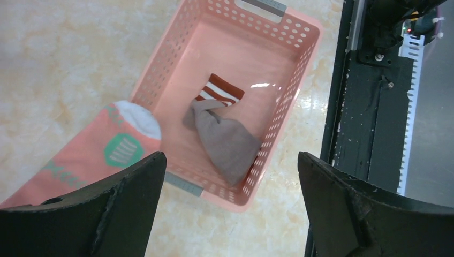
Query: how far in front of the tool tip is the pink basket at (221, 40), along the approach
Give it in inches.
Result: 12.0 inches
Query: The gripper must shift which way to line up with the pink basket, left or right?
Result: Left
